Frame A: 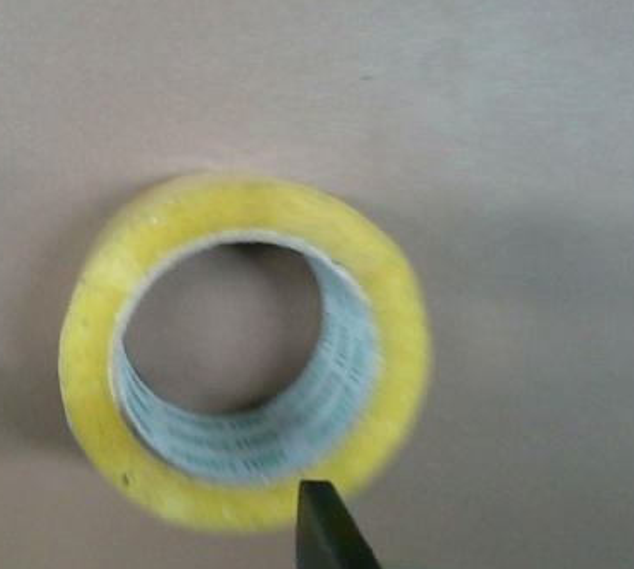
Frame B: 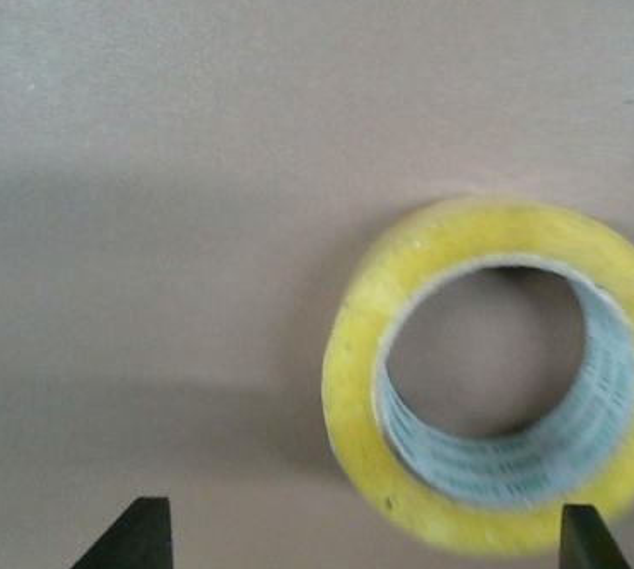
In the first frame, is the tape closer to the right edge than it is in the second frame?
no
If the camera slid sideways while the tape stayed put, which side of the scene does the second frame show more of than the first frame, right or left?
left
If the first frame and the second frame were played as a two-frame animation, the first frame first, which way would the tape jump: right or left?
right
